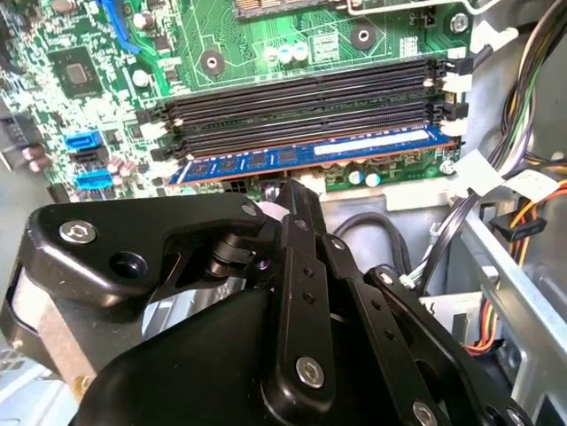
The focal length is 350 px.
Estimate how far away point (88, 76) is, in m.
0.18
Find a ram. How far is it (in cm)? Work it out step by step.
Position in the image: (302, 157)
Endpoints: (171, 175), (444, 134)
Span in pixels = sqrt((444 - 171)^2 + (175 - 134)^2) = 276 px
Real span ≈ 13.5 cm
Depth = focal length * real span / span in pixels = 350 * 13.5 / 276 = 17.1 cm
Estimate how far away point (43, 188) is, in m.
0.21
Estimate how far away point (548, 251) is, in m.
0.20
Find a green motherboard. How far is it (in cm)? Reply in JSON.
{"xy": [221, 36], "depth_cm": 16.9}
